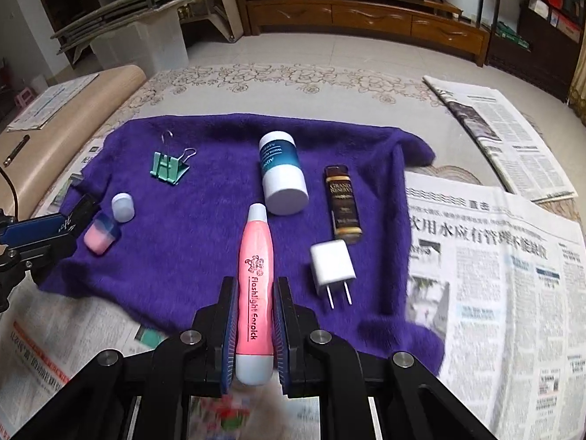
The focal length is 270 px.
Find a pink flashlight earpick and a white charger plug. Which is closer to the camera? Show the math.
Pink flashlight earpick: pixel (256, 264), depth ≈ 12.2 cm
White charger plug: pixel (331, 264), depth ≈ 17.3 cm
Depths: 12.2 < 17.3
Closer to the camera: pink flashlight earpick
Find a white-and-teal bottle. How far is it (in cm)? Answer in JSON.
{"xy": [281, 176], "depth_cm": 21.2}
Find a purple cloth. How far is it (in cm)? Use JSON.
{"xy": [206, 163], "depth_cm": 28.8}
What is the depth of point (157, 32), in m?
1.147
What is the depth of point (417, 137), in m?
0.219
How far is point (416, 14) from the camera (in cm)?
116.9
